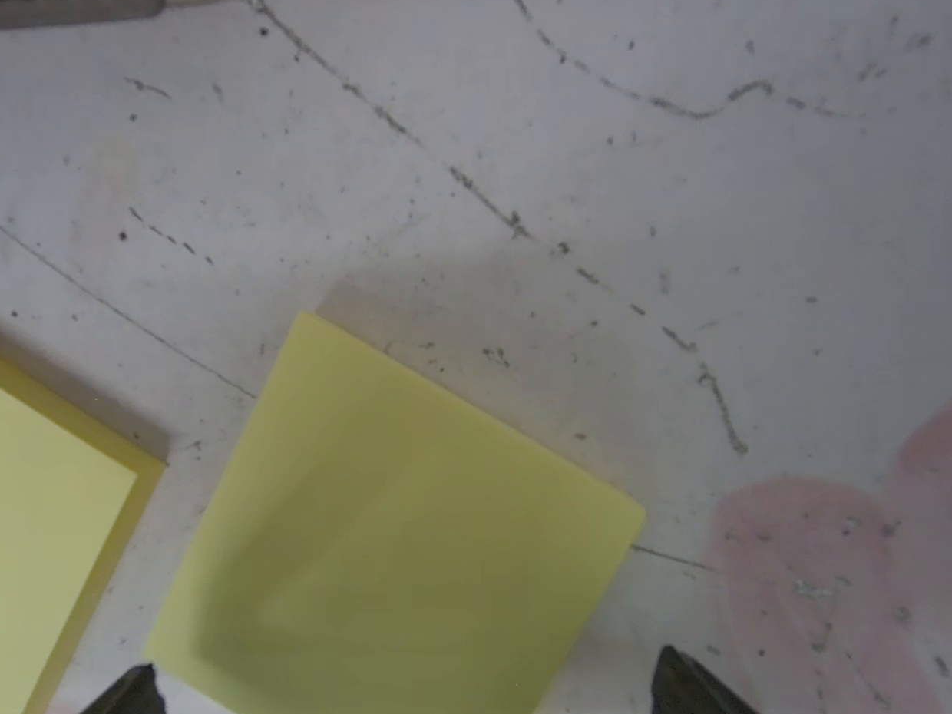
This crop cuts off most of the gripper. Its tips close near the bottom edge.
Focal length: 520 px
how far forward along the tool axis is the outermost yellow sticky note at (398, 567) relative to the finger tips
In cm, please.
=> 1.7
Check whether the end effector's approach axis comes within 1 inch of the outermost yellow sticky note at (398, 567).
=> yes
